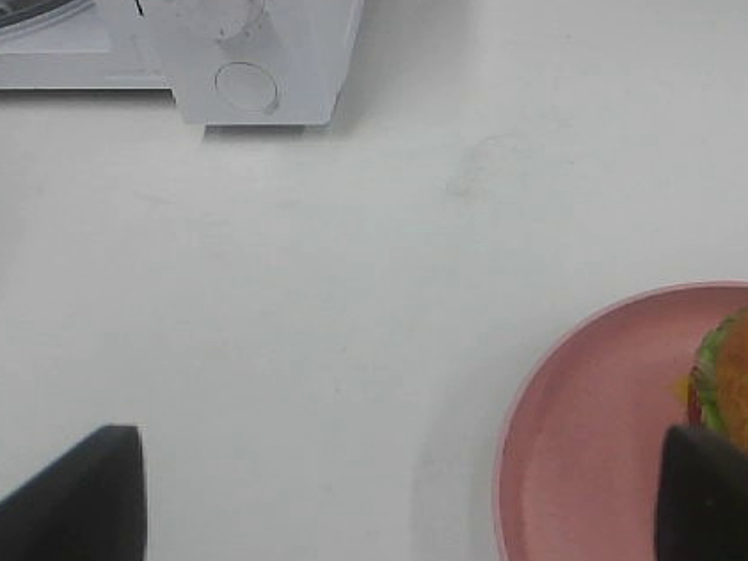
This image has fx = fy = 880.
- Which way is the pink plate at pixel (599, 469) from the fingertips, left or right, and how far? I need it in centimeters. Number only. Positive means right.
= 8.7
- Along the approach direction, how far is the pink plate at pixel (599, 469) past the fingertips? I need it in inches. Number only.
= 8.5
